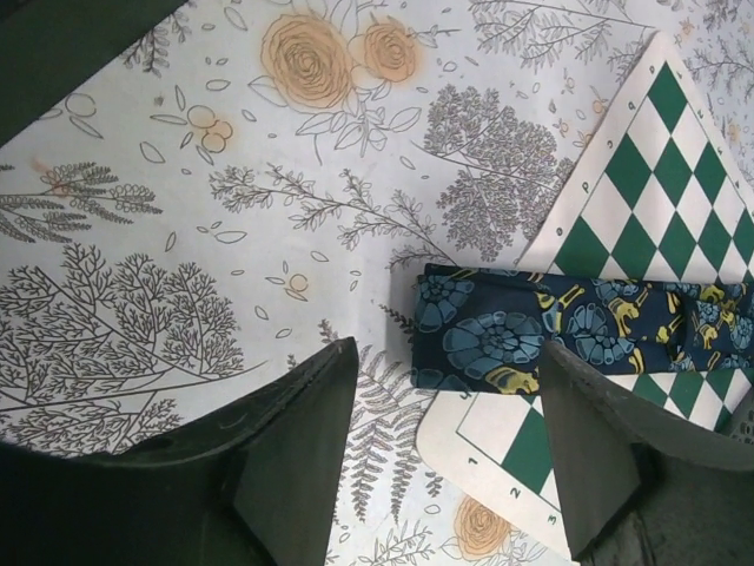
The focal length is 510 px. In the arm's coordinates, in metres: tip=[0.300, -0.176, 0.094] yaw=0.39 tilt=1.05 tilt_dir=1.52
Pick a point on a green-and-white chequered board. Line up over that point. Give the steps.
Green-and-white chequered board: at (656, 218)
Going straight down, the gripper lands at: (330, 336)
Gap right in the picture ≈ 0.235 m
Gap up in the picture ≈ 0.073 m
Picture right, in the arm's axes = (cos(yaw), sin(yaw)) = (cos(0.39), sin(0.39)) = (0.925, 0.380)
Picture up, in the arm's axes = (-sin(yaw), cos(yaw)) = (-0.380, 0.925)
Move = gap right · picture right + gap up · picture up = 0.235 · (0.925, 0.380) + 0.073 · (-0.380, 0.925) = (0.190, 0.157) m
Goal = tip + move = (0.300, -0.176) + (0.190, 0.157) = (0.490, -0.019) m
Distance to move = √(0.190² + 0.157²) = 0.246 m
Already lined up (within 0.02 m)? 0.246 ≥ 0.02, so no
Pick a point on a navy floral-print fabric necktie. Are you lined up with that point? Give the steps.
Navy floral-print fabric necktie: at (642, 327)
Going straight down, the gripper lands at: (330, 336)
Gap right in the picture ≈ 0.201 m
Gap up in the picture ≈ -0.001 m
Picture right, in the arm's axes = (cos(yaw), sin(yaw)) = (cos(0.39), sin(0.39)) = (0.925, 0.380)
Picture up, in the arm's axes = (-sin(yaw), cos(yaw)) = (-0.380, 0.925)
Move = gap right · picture right + gap up · picture up = 0.201 · (0.925, 0.380) + (-0.001) · (-0.380, 0.925) = (0.186, 0.075) m
Goal = tip + move = (0.300, -0.176) + (0.186, 0.075) = (0.486, -0.101) m
Distance to move = √(0.186² + 0.075²) = 0.201 m
Lined up (within 0.02 m)? 0.201 ≥ 0.02, so no
